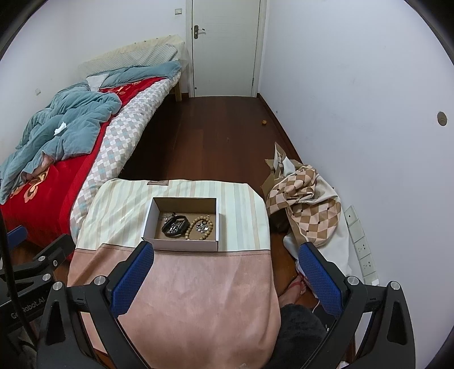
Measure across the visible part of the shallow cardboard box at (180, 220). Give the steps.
True size: about 13.7 cm
Edge pixels: (180, 251), (181, 197)
Apparent size = sqrt((181 - 180)^2 + (251 - 197)^2) = 54 px
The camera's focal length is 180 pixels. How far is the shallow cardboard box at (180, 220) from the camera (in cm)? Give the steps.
Distance from the camera = focal length * true size / apparent size = 180 * 13.7 / 54 = 45.7 cm
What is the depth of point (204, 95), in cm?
211.5
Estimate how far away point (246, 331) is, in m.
0.30
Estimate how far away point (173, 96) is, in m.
2.04
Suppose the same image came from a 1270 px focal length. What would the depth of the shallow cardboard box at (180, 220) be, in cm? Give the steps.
Distance from the camera = focal length * true size / apparent size = 1270 * 13.7 / 54 = 322.2 cm
